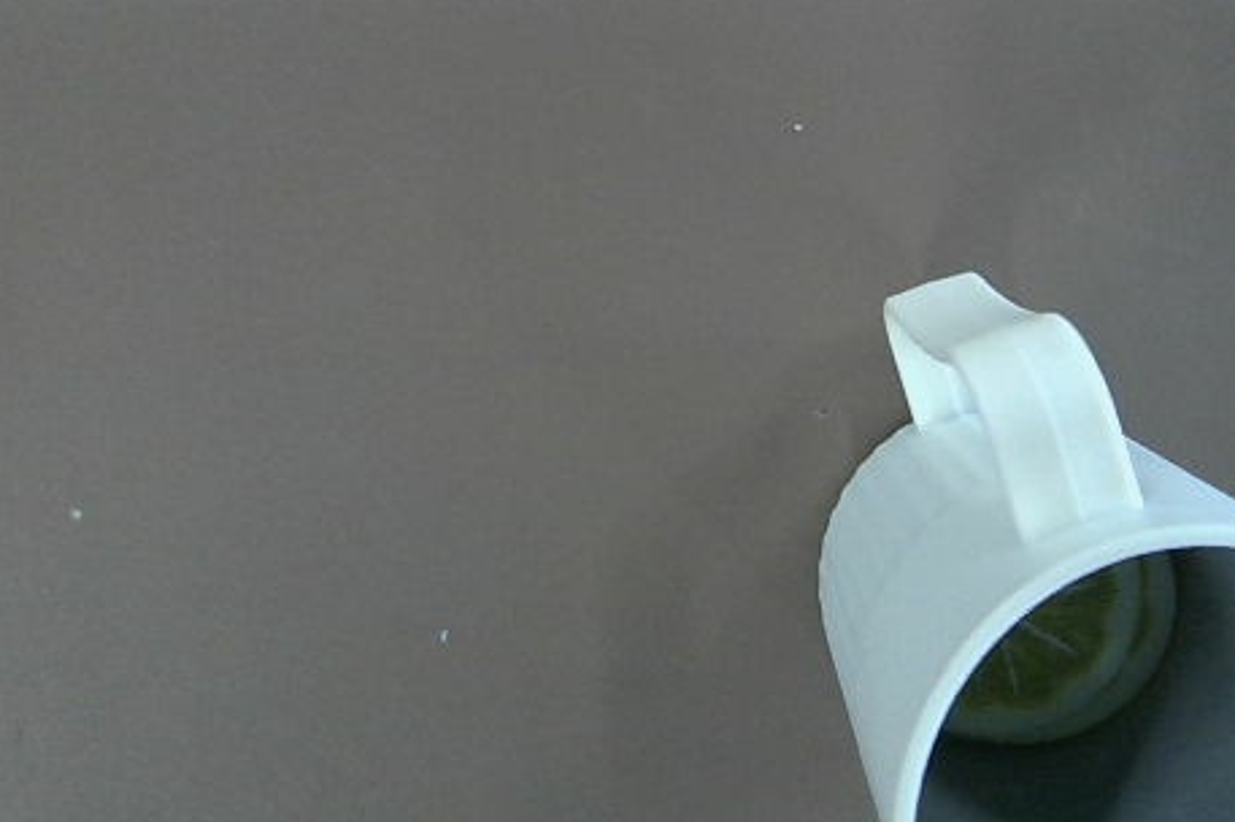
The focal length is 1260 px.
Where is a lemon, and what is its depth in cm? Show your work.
Position in the image: (1085, 650)
Edges: (974, 740), (1172, 582)
Apparent span = sqrt((1172 - 974)^2 + (740 - 582)^2) = 253 px
Actual span: about 5.1 cm
Depth = focal length * actual span / apparent span = 1260 * 5.1 / 253 = 25.4 cm
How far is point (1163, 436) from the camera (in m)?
0.27
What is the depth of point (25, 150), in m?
0.25
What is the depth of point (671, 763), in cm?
26.7
